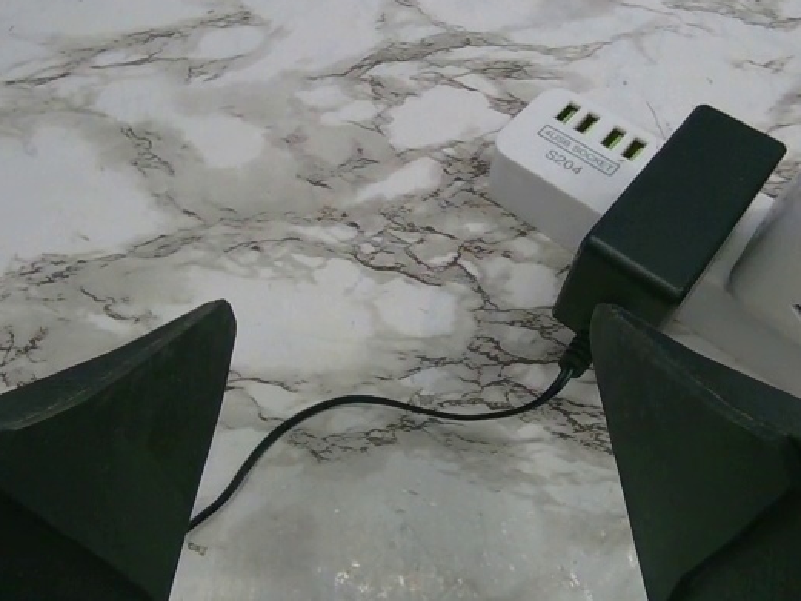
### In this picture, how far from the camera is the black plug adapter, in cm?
approximately 16.2 centimeters

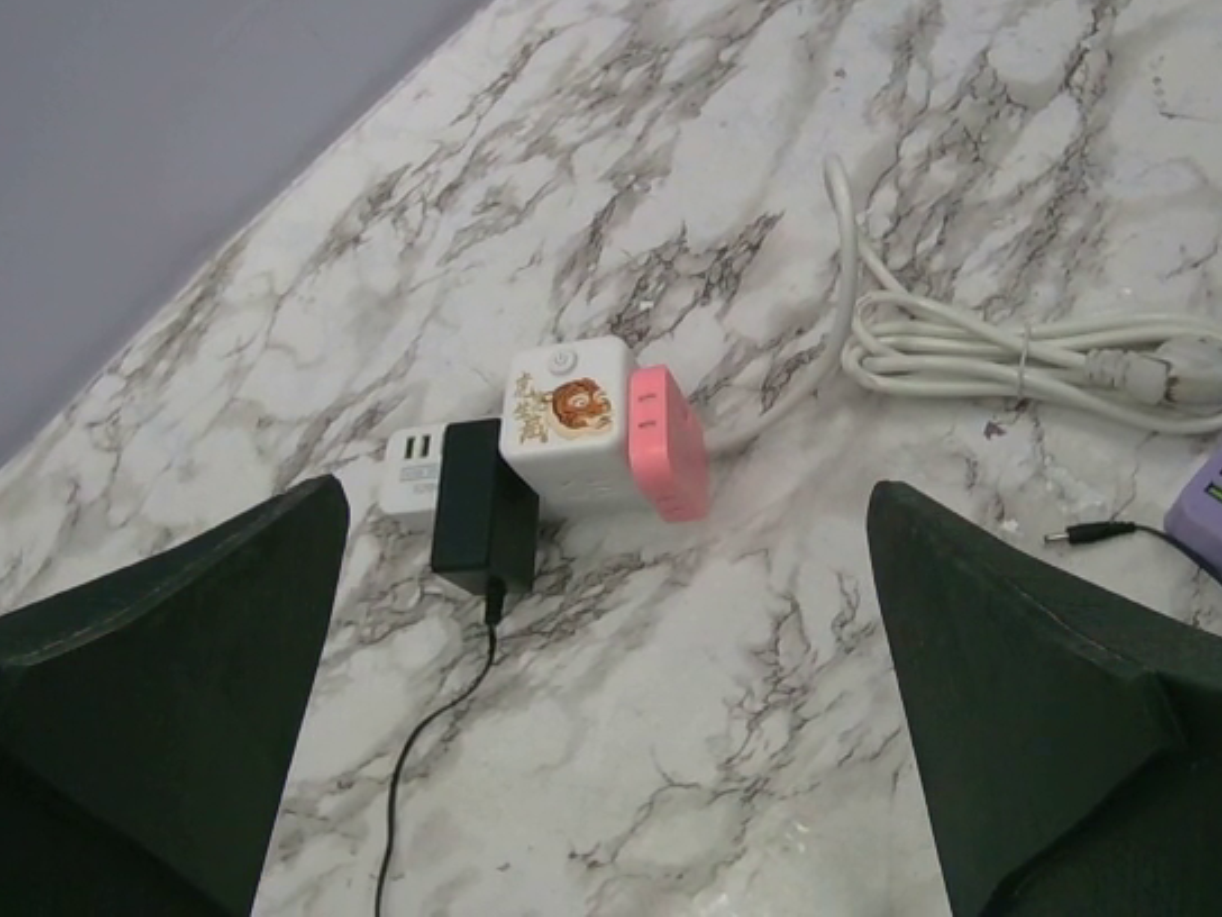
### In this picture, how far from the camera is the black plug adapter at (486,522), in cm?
approximately 38.5 centimeters

